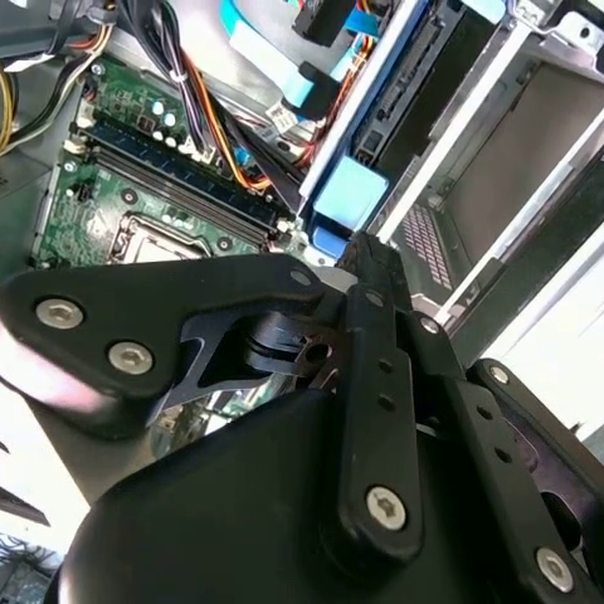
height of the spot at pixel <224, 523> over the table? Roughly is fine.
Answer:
It's 0.31 metres up.
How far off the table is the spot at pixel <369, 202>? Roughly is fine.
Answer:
It's 0.15 metres up.
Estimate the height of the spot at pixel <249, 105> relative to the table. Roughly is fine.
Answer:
It's 0.00 metres up.
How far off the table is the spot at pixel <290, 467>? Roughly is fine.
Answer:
It's 0.30 metres up.
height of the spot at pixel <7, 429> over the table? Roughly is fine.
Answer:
It's 0.30 metres up.
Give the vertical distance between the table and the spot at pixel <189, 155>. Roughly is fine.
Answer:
It's 0.02 metres up.
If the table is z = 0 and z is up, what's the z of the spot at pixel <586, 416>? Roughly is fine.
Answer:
It's 0.00 metres up.
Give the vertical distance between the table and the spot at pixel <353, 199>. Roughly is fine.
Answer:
It's 0.15 metres up.
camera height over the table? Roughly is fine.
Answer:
It's 0.35 metres up.
